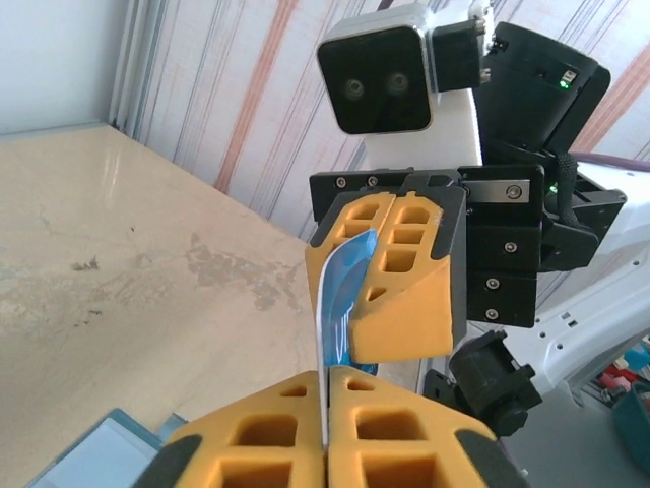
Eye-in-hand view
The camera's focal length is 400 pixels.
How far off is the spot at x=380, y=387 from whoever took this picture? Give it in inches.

3.1

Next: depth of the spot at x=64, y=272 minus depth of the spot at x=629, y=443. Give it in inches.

-6.7

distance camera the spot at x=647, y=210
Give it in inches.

11.4

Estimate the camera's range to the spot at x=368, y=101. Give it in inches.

6.4

